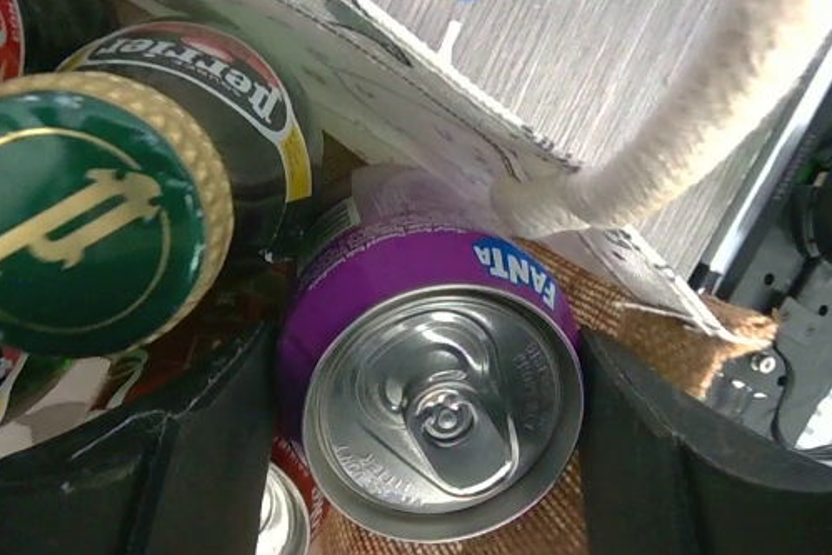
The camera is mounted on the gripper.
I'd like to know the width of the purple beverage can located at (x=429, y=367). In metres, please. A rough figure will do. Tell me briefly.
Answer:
It measures about 0.06 m.
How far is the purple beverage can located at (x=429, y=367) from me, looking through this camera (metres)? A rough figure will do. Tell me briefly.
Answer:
Around 0.12 m.
